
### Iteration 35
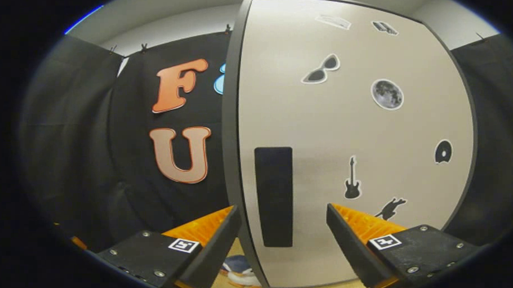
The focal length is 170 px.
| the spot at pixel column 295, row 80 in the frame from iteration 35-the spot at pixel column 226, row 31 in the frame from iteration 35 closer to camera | spot at pixel column 295, row 80 in the frame from iteration 35 |

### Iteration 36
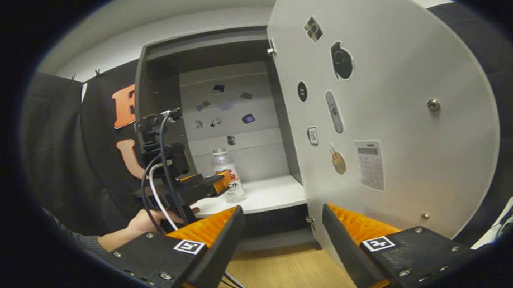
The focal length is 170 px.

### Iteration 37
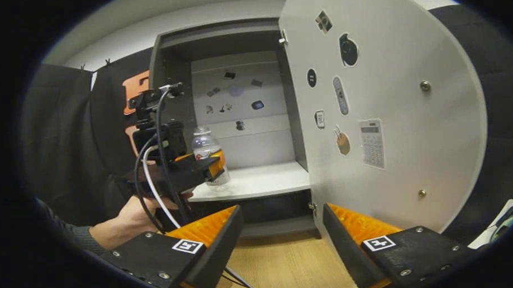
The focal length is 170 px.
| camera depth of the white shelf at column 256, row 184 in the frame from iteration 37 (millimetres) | 537 |

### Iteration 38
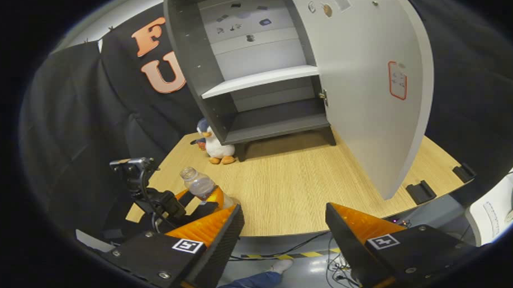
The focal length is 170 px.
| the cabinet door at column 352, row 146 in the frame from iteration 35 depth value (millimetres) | 158 |
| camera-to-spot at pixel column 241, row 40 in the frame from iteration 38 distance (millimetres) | 644 |
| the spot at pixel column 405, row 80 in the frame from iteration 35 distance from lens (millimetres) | 131 |
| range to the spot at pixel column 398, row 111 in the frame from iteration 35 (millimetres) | 139 |
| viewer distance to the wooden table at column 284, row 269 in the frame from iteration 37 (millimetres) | 401 |
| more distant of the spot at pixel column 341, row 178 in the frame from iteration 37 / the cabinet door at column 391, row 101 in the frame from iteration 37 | spot at pixel column 341, row 178 in the frame from iteration 37 |
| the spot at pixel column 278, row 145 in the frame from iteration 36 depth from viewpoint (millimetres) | 768 |
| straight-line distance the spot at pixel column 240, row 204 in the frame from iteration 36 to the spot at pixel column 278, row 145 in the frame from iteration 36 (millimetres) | 371 |
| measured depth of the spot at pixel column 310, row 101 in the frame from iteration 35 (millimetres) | 164 |
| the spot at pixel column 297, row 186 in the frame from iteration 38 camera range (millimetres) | 487 |
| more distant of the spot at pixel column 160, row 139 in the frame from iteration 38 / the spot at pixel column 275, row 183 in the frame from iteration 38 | spot at pixel column 160, row 139 in the frame from iteration 38 |
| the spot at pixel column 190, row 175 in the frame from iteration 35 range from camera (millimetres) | 734 |
